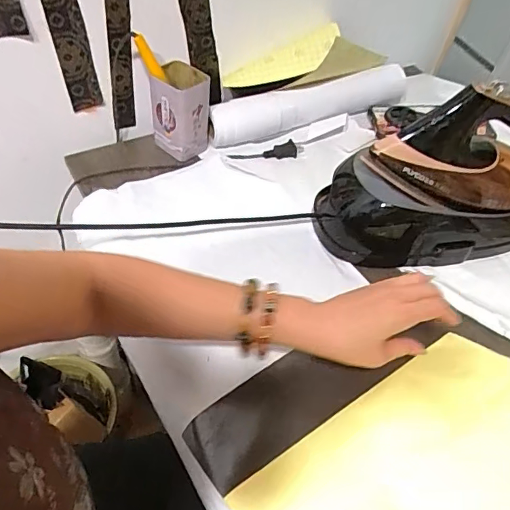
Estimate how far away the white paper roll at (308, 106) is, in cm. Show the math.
Edge pixels: (212, 128), (406, 85)
Physical size ≈ 32.8 cm
Apparent size = √((406 − 212)² + (128 − 85)²) = 199 px
Focal length ≈ 480 px
Depth = focal length × physical size / apparent size = 480 × 32.8 / 199 = 79.1 cm
